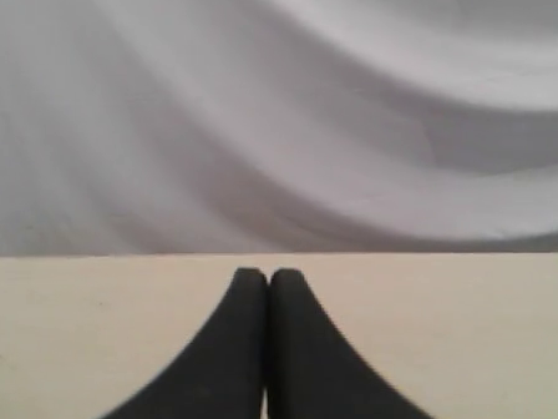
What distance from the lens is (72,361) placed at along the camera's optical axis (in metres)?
0.512

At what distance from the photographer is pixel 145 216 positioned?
1212 mm

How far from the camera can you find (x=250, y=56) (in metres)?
1.098

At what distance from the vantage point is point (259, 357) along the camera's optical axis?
0.289 feet

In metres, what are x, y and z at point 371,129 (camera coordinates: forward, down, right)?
(1.174, -0.154, 0.177)

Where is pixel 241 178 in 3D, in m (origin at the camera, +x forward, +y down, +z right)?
(1.188, -0.059, -0.074)

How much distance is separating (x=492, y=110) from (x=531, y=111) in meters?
0.074

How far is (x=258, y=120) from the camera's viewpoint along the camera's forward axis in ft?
3.764

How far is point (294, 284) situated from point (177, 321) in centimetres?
47.3

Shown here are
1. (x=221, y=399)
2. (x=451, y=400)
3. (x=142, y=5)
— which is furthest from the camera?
(x=142, y=5)

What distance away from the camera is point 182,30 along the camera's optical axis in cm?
106.8

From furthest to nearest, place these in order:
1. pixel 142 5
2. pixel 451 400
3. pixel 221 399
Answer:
1. pixel 142 5
2. pixel 451 400
3. pixel 221 399

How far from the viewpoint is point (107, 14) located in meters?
1.049

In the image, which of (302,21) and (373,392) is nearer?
(373,392)

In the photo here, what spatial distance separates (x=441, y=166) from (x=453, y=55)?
0.706 ft

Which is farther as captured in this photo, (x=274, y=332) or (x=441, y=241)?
(x=441, y=241)

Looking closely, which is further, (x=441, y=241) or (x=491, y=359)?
(x=441, y=241)

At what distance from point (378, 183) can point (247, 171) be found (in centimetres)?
26.0

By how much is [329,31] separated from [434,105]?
24.5 centimetres

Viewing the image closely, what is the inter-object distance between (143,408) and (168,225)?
3.839 ft

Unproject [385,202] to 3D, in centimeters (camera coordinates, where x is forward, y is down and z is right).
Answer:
(123.3, -1.4, 21.1)

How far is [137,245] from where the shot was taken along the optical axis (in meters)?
1.234

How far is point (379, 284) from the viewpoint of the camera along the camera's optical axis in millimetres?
634
